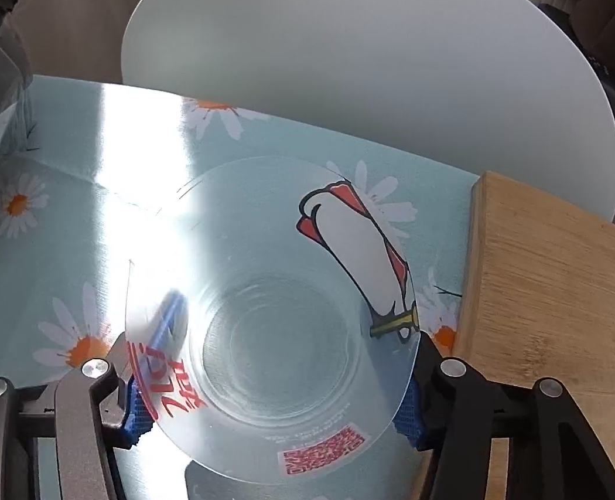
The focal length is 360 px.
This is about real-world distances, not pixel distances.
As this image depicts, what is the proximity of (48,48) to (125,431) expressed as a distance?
909 mm

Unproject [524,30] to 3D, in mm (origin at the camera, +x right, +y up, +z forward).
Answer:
(144, 132, 168)

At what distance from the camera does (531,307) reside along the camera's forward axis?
133 mm

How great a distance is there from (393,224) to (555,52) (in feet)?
0.53

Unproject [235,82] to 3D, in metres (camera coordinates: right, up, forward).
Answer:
(-0.052, 0.122, 0.241)

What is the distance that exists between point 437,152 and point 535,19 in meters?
0.12

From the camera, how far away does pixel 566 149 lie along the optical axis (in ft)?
0.59

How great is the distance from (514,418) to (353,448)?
0.04m

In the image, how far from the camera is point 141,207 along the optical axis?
0.518ft

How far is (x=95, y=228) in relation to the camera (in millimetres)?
151

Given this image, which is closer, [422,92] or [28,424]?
[28,424]

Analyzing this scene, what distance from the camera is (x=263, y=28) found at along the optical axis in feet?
0.71

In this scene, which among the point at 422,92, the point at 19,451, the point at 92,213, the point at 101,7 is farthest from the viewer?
the point at 101,7

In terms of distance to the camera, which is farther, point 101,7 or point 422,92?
point 101,7

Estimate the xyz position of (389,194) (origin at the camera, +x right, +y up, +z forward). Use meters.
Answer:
(0.040, 0.026, 0.169)

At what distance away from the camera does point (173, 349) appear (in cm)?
8.5

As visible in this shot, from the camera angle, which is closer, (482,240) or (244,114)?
(482,240)

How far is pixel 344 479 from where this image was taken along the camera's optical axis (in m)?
0.12

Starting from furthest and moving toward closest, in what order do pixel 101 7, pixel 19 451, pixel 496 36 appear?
pixel 101 7 → pixel 496 36 → pixel 19 451

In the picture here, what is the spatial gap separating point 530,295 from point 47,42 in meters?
0.95

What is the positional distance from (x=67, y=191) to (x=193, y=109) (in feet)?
0.28

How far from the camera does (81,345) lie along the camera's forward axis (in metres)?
0.13

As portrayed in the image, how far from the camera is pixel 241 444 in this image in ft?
0.26
